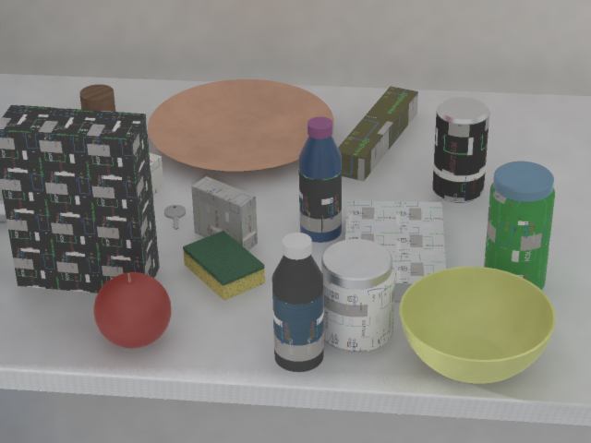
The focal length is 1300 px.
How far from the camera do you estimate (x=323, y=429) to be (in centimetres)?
226.4

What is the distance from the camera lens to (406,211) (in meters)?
1.602

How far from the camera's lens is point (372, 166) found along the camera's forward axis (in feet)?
5.677

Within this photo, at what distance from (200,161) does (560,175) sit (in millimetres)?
476

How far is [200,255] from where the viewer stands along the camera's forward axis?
153.1 cm

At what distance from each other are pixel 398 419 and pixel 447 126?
2.684ft

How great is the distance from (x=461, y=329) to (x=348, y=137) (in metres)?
0.391

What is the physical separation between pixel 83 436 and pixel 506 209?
109.4 cm

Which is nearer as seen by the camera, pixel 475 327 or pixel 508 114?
pixel 475 327

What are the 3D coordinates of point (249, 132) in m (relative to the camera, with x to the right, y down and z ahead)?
(-0.064, -0.124, 1.817)

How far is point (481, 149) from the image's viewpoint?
1627 mm

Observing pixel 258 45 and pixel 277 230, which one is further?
pixel 258 45

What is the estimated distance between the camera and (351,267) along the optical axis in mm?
1380

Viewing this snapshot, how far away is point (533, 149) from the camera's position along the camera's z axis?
1.773m

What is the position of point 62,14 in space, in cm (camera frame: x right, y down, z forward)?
(-35.2, -31.3, 197.0)

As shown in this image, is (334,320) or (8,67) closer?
(334,320)

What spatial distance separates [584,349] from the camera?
1.419m
